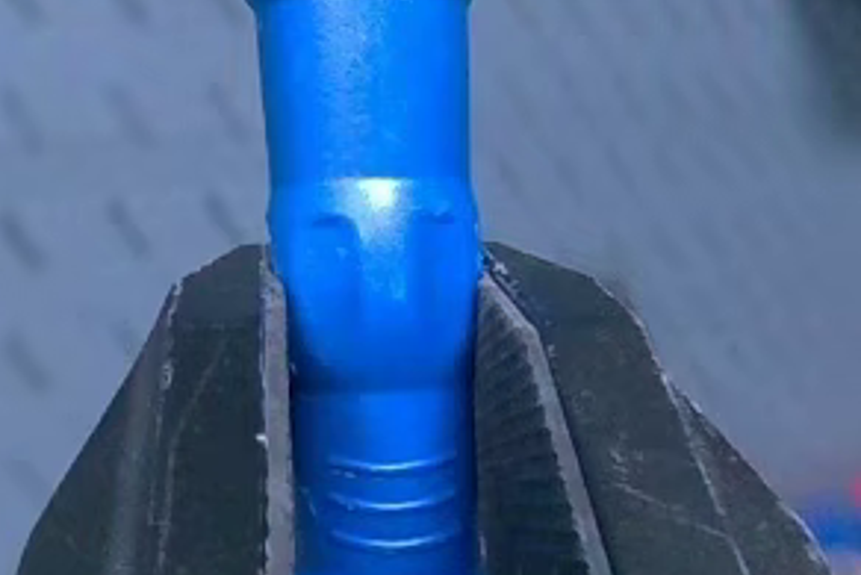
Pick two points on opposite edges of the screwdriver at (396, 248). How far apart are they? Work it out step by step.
Real span ≈ 1.7 cm
Opposite edges: (273, 249), (480, 248)
Span in the image = sqrt((480 - 273)^2 + (249 - 248)^2) = 207 px
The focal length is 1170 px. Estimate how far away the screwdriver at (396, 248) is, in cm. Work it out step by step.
Depth = focal length * real span / span in the image = 1170 * 1.7 / 207 = 9.6 cm
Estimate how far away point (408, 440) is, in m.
0.09
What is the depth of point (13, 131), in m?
0.28
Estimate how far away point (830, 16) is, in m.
0.49
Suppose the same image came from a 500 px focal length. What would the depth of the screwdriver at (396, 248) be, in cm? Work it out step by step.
Depth = focal length * real span / span in the image = 500 * 1.7 / 207 = 4.1 cm
